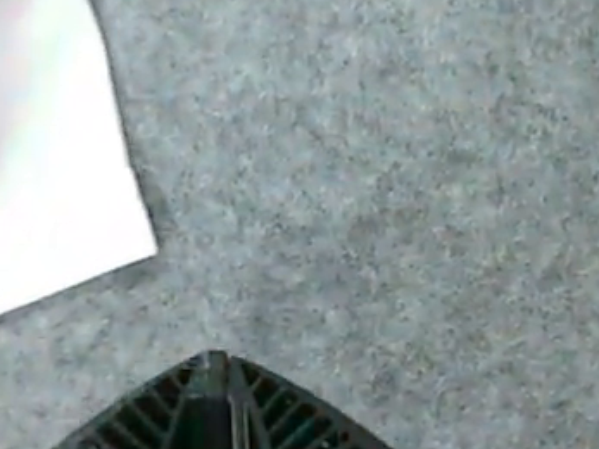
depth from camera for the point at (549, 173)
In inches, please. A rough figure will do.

6

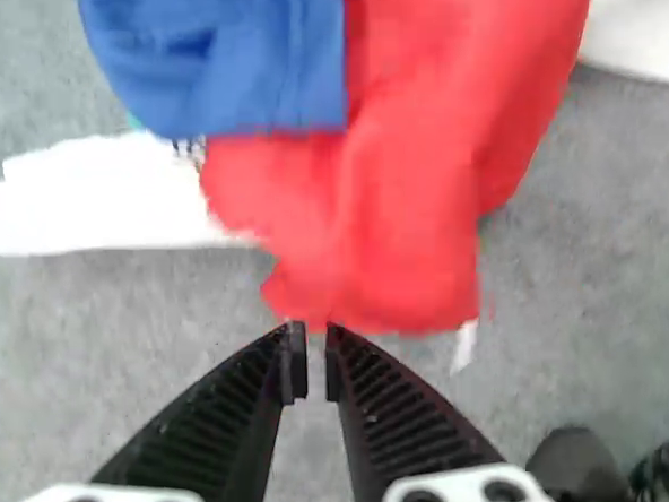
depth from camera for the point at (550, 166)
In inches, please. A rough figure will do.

9

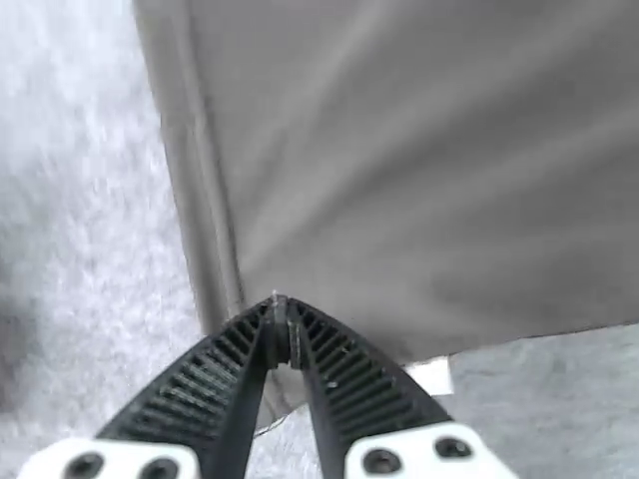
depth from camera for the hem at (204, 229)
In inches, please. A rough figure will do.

7

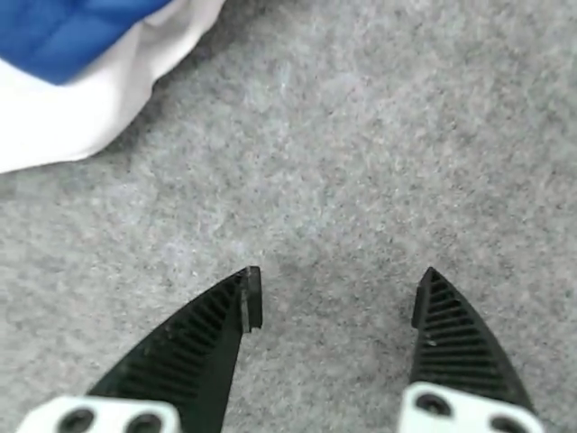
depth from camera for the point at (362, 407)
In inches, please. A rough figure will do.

6

